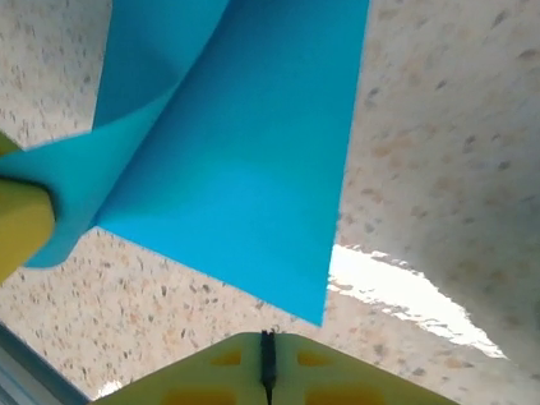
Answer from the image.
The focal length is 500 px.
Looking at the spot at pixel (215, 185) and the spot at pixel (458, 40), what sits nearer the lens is the spot at pixel (458, 40).
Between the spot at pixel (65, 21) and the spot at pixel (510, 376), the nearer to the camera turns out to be the spot at pixel (510, 376).
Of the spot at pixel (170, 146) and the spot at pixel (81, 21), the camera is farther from the spot at pixel (81, 21).
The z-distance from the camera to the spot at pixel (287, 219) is 0.138 meters.
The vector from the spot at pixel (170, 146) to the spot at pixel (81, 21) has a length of 0.069 meters.
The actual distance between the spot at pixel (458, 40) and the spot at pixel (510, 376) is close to 0.072 meters.
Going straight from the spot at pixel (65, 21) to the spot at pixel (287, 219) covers 0.124 meters.
